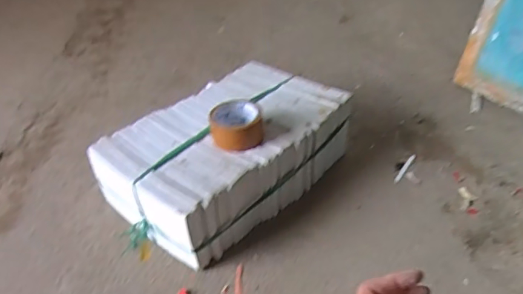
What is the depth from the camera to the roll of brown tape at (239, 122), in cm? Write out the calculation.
Edge pixels: (209, 126), (263, 126)
True size across the line of sight ~ 9.7 cm
Apparent size = 263 - 209 = 54 px
Focal length ~ 470 px
Distance from the camera = focal length * true size / apparent size = 470 * 9.7 / 54 = 84.4 cm
